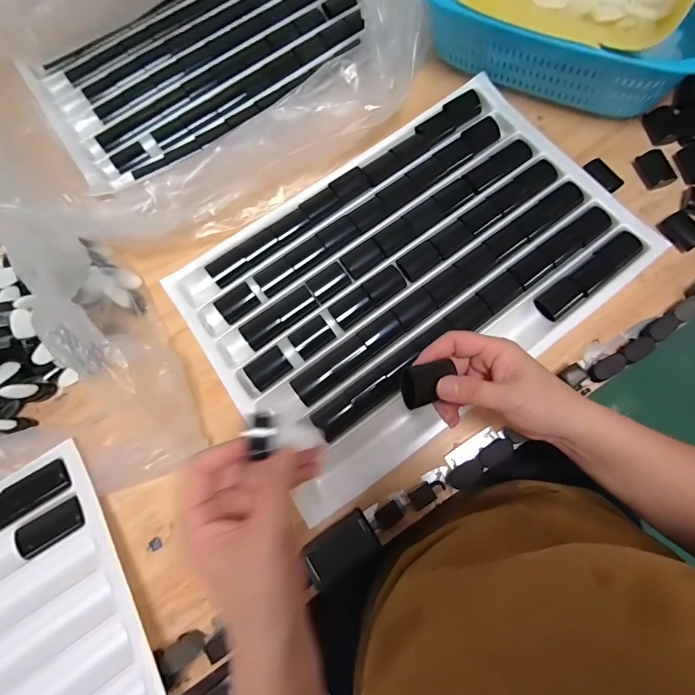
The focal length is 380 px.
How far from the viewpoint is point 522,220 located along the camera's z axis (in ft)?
1.48

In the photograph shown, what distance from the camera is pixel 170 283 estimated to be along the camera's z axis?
468 mm

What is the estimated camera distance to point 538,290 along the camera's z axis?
424 mm

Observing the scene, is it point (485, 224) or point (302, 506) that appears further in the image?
point (485, 224)

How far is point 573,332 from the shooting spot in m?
0.42

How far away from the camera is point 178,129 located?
55.1cm

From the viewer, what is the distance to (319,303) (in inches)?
18.03

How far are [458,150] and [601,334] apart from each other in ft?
0.96

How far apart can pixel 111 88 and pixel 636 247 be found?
749 mm

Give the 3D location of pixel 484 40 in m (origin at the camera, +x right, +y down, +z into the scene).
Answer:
(0.175, -0.384, 0.457)

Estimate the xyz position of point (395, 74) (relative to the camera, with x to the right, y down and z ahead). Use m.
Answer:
(0.067, -0.361, 0.491)

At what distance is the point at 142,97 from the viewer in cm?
57.0

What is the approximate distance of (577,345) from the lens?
1.366 ft

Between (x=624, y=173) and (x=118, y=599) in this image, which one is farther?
(x=624, y=173)

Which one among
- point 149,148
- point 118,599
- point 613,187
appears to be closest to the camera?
point 118,599

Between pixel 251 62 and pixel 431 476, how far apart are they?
62.2cm

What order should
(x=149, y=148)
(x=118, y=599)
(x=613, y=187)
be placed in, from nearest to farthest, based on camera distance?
(x=118, y=599), (x=613, y=187), (x=149, y=148)

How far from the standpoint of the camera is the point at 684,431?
131.1cm

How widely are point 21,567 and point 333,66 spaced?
66.2cm

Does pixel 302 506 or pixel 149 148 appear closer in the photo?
pixel 302 506

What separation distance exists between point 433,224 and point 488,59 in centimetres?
24.3

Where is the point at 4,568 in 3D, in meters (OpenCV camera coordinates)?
(-0.327, 0.213, 0.399)

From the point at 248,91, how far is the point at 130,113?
172 millimetres
